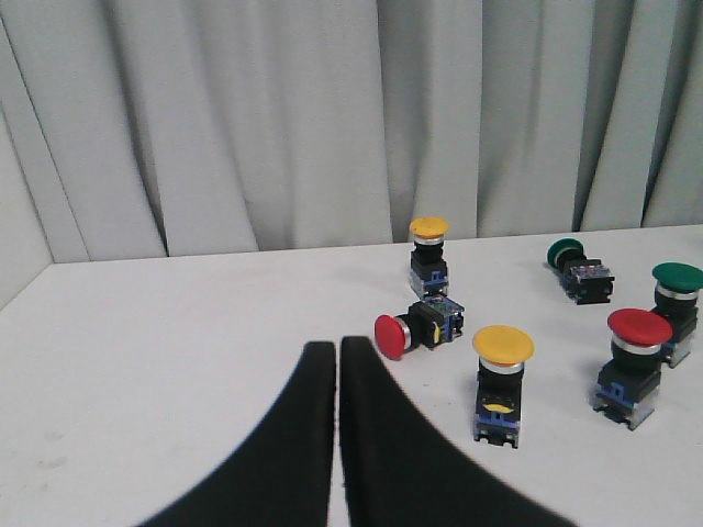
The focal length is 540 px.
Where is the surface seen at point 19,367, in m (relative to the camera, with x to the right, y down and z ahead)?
(-0.301, 0.116, 0.491)

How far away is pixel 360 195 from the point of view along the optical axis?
25.50 inches

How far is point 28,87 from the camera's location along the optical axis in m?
0.592

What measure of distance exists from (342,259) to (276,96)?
0.202 m

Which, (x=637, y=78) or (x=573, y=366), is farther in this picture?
(x=637, y=78)

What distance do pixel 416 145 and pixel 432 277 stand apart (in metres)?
0.172

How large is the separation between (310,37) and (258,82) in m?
0.078

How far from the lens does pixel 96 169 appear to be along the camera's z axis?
0.632m

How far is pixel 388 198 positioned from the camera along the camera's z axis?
25.84 inches

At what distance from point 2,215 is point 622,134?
69.8cm

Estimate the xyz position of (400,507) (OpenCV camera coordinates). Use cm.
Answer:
(0.5, 3.0, 6.1)

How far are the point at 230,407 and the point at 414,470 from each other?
14.78 inches

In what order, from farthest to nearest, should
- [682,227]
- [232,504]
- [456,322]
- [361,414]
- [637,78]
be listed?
[682,227]
[637,78]
[456,322]
[361,414]
[232,504]

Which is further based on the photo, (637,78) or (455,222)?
(455,222)

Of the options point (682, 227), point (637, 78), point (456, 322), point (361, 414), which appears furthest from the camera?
point (682, 227)

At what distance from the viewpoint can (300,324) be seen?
51.9cm

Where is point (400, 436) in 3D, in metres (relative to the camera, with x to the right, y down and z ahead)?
(0.007, 0.028, 0.077)

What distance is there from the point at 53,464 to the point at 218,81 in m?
0.407

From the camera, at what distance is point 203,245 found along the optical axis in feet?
2.211

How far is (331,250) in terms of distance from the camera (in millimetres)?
662

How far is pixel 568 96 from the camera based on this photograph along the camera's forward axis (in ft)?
1.939

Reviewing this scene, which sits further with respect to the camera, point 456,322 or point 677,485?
point 456,322

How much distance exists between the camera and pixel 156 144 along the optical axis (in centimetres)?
62.0
